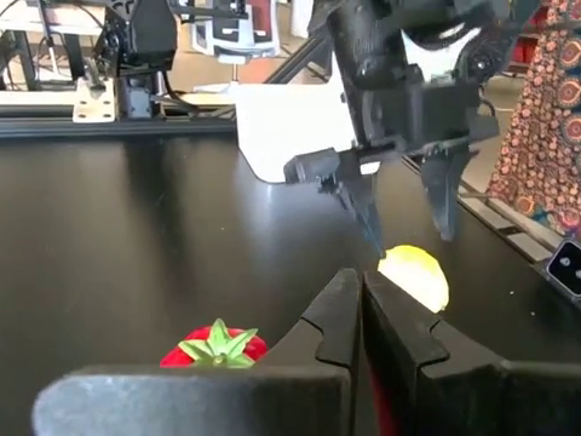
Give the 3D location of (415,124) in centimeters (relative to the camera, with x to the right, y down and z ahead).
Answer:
(8.6, -6.4, 26.3)

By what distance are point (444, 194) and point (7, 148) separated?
50.6cm

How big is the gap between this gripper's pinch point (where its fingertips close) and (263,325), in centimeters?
21.2

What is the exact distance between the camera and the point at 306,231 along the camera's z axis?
0.415m

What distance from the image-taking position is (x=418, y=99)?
0.829 feet

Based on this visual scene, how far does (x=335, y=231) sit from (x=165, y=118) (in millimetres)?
322

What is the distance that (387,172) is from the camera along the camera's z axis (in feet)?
1.812

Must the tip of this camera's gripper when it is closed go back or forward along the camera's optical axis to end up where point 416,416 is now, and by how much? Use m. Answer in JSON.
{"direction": "back", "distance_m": 0.049}

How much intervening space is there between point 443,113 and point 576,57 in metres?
2.001

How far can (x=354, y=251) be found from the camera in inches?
15.50

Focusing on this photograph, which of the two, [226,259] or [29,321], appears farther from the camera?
[226,259]

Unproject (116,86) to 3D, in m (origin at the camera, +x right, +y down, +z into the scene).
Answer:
(-0.238, -0.181, 0.563)

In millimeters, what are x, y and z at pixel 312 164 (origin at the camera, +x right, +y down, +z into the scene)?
(17, -39, 282)

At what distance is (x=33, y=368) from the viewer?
26.2 cm

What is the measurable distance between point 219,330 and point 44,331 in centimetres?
15.0

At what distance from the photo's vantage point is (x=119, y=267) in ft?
1.141

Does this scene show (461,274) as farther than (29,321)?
Yes

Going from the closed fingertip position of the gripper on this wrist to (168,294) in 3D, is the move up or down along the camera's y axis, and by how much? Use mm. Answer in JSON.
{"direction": "down", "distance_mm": 42}

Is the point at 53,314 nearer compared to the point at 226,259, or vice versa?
the point at 53,314

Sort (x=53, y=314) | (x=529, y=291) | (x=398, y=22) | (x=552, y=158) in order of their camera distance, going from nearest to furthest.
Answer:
(x=398, y=22)
(x=53, y=314)
(x=529, y=291)
(x=552, y=158)

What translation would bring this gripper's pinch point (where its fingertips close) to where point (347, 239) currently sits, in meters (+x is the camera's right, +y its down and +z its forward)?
(0.041, 0.002, 0.303)

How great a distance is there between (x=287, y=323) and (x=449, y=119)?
0.195 meters

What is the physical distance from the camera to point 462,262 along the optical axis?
15.44 inches

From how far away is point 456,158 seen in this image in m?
0.300

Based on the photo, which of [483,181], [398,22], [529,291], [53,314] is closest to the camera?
[398,22]

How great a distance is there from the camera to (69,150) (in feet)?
1.676

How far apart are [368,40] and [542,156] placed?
208.4 centimetres
